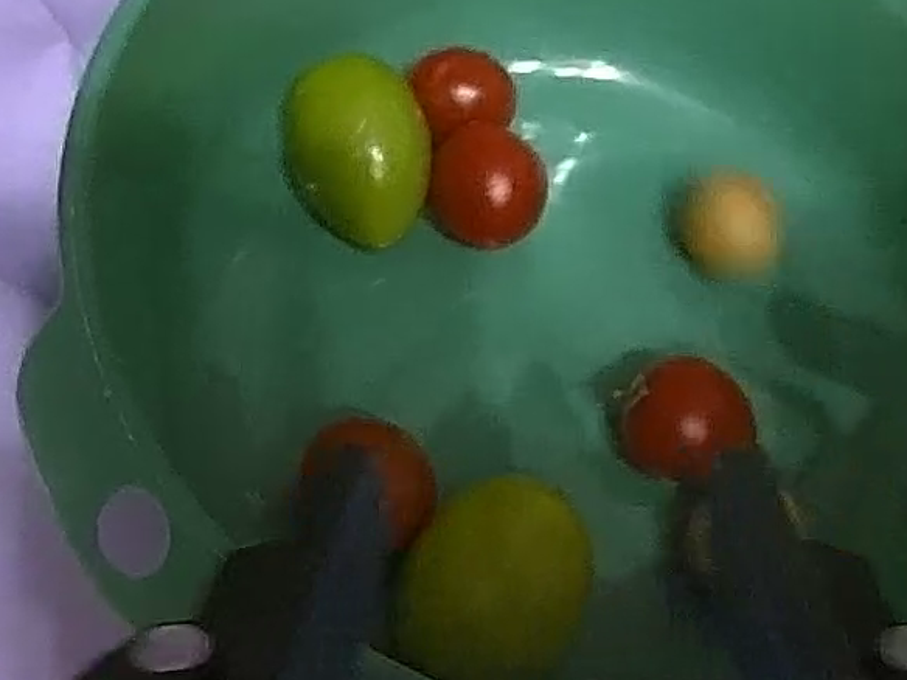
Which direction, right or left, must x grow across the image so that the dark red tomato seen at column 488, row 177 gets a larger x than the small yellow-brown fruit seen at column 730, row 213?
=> left
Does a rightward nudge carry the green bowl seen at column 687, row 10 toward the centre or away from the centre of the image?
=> away from the centre
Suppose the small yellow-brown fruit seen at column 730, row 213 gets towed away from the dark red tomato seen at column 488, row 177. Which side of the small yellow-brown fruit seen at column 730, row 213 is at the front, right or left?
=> right
